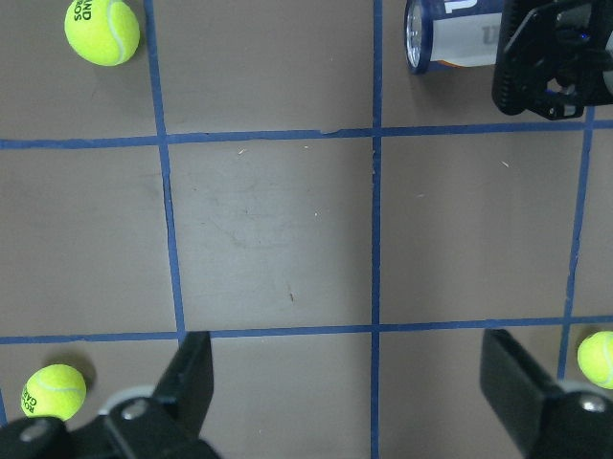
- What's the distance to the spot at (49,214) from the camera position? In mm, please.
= 509
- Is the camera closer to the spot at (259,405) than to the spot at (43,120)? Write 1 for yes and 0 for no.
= 0
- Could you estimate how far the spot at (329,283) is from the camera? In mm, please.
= 536
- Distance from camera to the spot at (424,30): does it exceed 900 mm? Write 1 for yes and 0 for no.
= 0
